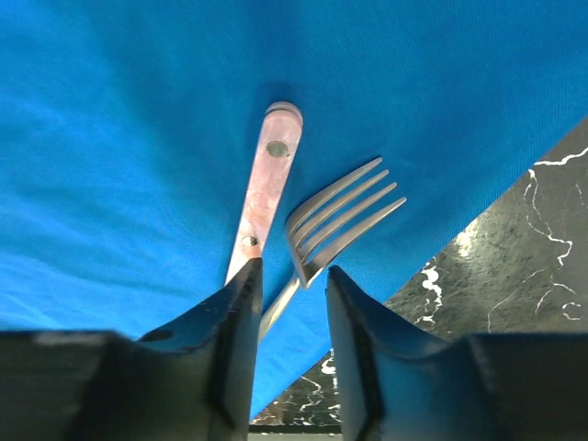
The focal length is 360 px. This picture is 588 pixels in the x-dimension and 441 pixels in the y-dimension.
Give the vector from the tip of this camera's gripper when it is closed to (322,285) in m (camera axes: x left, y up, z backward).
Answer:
(-0.014, -0.010, -0.023)

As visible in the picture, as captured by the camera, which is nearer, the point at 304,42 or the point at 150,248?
the point at 304,42

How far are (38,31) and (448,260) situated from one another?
16.4cm

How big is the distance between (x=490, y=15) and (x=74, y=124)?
118 mm

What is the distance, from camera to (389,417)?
61 millimetres

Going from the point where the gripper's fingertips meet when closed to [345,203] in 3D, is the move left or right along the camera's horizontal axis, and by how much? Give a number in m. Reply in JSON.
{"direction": "right", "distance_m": 0.019}

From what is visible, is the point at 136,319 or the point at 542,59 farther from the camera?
the point at 136,319

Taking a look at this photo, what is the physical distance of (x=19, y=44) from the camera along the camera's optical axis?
0.093 metres

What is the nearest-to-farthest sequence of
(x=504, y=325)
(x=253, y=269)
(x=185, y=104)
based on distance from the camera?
(x=185, y=104) < (x=253, y=269) < (x=504, y=325)

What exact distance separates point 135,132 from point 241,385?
83mm

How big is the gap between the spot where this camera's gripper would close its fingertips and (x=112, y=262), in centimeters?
8.7

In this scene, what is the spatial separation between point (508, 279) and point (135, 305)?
194mm

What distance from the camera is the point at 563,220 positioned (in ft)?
0.452

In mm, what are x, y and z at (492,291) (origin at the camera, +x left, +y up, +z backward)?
(-98, -34, -179)

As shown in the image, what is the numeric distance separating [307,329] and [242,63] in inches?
6.06

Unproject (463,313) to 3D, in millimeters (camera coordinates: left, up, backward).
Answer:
(-91, -49, -197)

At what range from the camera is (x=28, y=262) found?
0.171 meters

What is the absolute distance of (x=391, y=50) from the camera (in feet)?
0.293

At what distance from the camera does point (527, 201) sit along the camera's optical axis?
0.131 meters

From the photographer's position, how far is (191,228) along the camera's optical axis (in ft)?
0.479

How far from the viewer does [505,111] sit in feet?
0.318

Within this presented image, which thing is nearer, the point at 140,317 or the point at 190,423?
the point at 190,423

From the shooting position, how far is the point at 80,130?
11.2 cm

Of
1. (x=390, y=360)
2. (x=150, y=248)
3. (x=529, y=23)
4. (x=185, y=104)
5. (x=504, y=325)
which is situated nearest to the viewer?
(x=390, y=360)

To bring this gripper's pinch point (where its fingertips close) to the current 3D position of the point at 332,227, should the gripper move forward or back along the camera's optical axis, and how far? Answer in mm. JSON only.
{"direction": "back", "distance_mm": 19}

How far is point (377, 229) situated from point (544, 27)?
0.078 m

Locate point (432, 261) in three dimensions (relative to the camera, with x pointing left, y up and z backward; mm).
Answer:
(-60, -17, -161)
